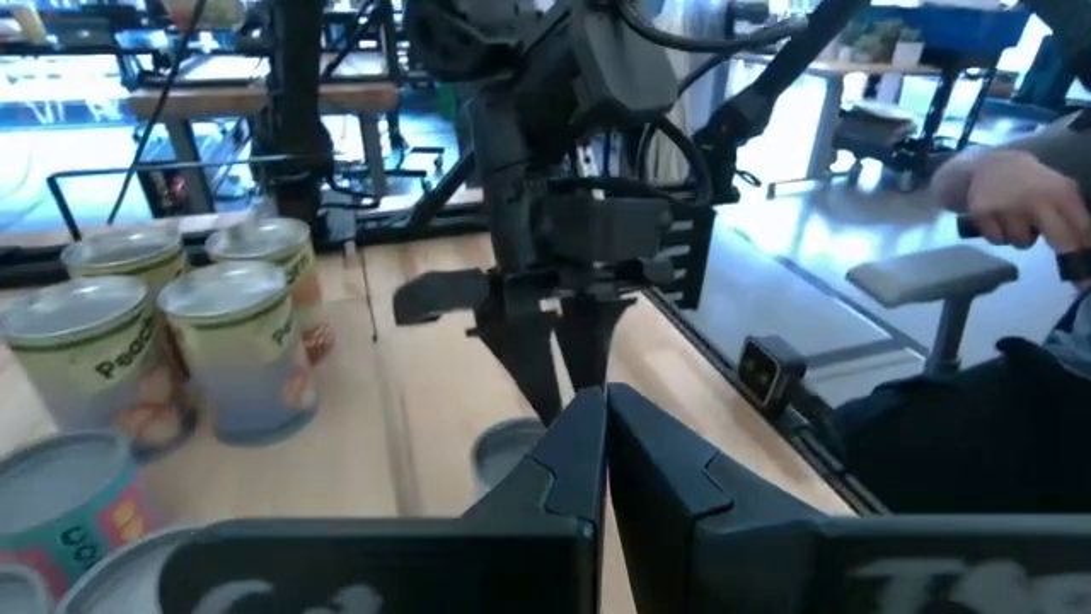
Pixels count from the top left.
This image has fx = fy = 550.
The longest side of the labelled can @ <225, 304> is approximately 114 mm.
